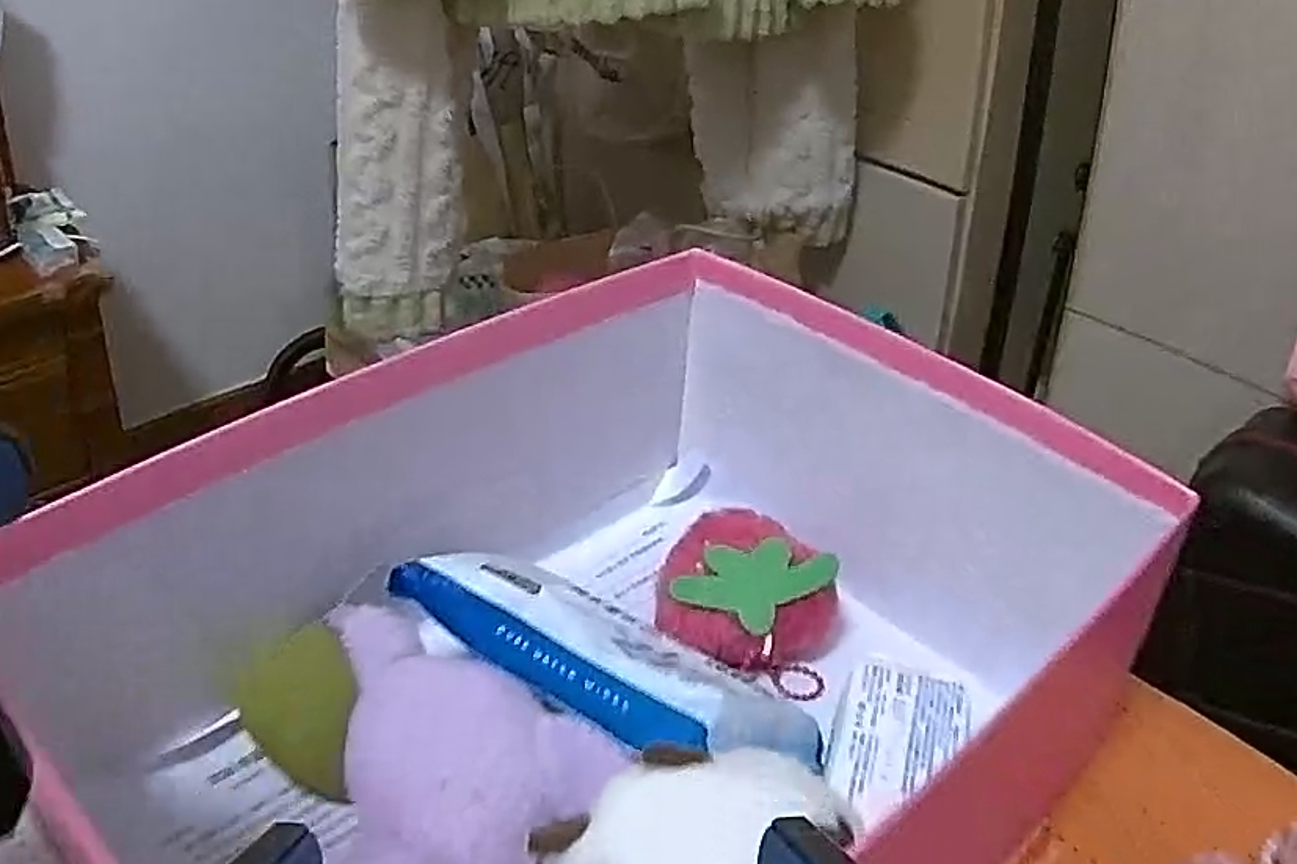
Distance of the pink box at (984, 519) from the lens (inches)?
14.3
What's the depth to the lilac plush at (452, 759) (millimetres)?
319
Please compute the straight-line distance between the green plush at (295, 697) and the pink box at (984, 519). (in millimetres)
225
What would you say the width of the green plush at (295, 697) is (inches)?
1.3
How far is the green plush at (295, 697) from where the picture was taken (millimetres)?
342
